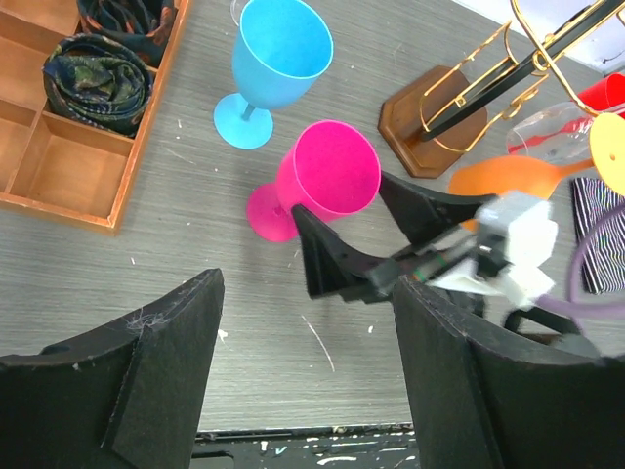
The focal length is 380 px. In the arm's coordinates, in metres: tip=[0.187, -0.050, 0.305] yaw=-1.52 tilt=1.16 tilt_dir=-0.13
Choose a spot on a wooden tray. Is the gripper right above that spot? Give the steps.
Wooden tray: at (68, 171)
Going straight down, the gripper lands at: (204, 310)
Gap right in the image ≈ -0.146 m
Gap up in the image ≈ 0.135 m
Image right, in the arm's axes = (cos(yaw), sin(yaw)) = (cos(-1.52), sin(-1.52)) = (0.051, -0.999)
Image up, in the arm's axes = (-sin(yaw), cos(yaw)) = (0.999, 0.051)
Move = gap right * image right + gap up * image up = -0.146 * (0.051, -0.999) + 0.135 * (0.999, 0.051) = (0.127, 0.153) m
New position = tip + move = (0.187, -0.050) + (0.127, 0.153) = (0.314, 0.103) m
Distance to move = sqrt(0.127^2 + 0.153^2) = 0.199 m
Lined up (within 0.02 m)? 0.199 >= 0.02, so no
